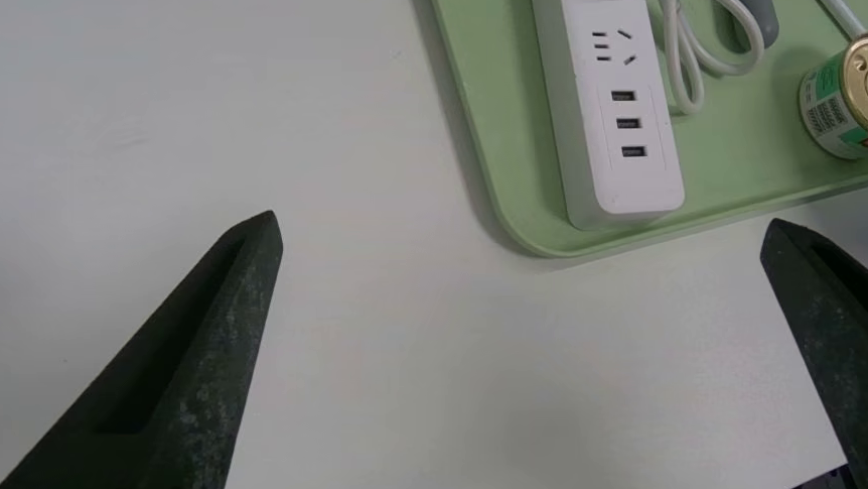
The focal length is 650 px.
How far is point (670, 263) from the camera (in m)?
0.335
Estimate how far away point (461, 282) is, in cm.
30.0
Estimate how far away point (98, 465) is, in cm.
7.2
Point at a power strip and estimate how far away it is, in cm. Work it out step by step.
Position in the image: (611, 121)
Opposite edges: (543, 61), (654, 41)
Size in the image = sqrt((654 - 543)^2 + (61 - 41)^2) = 113 px
Actual size ≈ 5.5 cm
Distance from the camera = focal length * actual size / size in the image = 650 * 5.5 / 113 = 31.6 cm
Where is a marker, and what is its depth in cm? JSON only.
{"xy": [844, 15], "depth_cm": 40.0}
